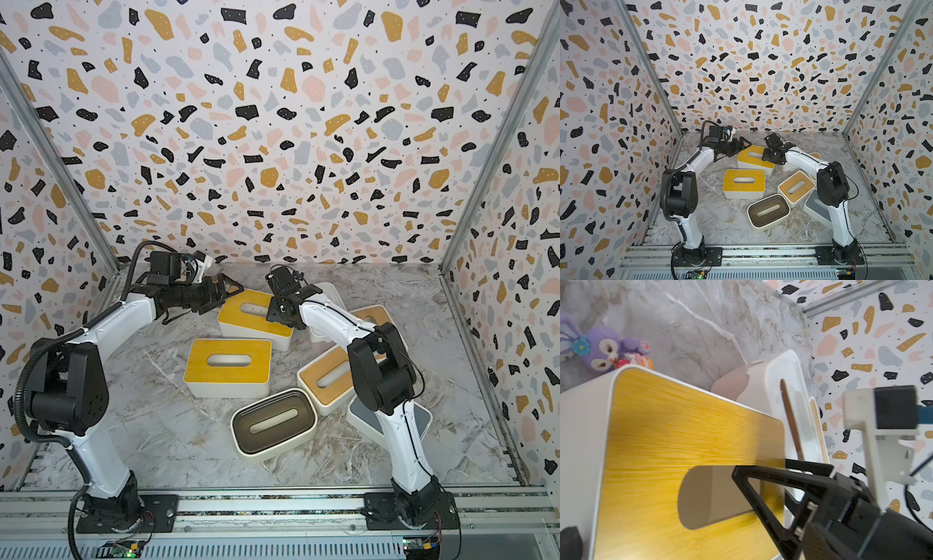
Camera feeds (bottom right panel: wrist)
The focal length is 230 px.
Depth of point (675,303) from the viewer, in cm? 27.3 cm
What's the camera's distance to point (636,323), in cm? 22.1 cm
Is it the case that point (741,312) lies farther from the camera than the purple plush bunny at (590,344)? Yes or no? yes
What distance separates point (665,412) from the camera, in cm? 12.5 cm
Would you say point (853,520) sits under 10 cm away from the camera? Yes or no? no
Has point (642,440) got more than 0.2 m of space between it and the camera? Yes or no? no
